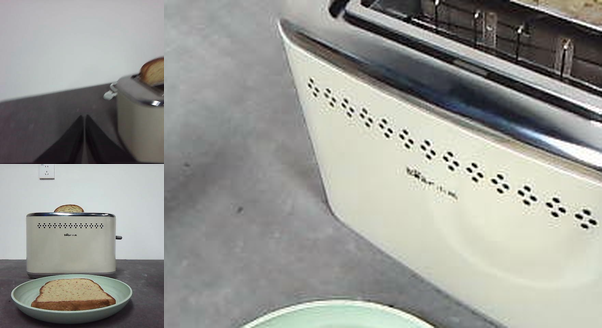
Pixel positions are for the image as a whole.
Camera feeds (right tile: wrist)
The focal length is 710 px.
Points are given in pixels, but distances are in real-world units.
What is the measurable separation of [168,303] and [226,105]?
202 millimetres

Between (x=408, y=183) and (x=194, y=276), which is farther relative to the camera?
(x=194, y=276)

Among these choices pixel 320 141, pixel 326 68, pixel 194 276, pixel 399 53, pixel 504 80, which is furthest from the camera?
pixel 194 276

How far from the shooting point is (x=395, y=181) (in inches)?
15.52

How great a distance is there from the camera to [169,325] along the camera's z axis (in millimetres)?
471

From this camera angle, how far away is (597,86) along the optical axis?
0.36 metres

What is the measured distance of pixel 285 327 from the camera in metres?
0.44

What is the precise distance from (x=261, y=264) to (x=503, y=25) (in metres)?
0.23

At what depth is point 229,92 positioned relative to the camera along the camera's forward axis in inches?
24.83

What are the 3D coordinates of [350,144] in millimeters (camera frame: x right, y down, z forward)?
(-18, -11, 405)

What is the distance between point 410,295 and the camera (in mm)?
468

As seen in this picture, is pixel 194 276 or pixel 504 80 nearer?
pixel 504 80

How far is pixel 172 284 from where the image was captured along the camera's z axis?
0.49m

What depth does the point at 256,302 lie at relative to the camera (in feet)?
1.56

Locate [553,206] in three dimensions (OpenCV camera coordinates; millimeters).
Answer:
(73, 19, 316)

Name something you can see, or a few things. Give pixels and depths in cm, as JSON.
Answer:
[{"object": "toaster", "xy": [513, 201], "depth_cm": 33.2}]

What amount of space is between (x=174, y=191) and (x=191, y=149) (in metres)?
0.05

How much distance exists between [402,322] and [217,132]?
25.8 centimetres
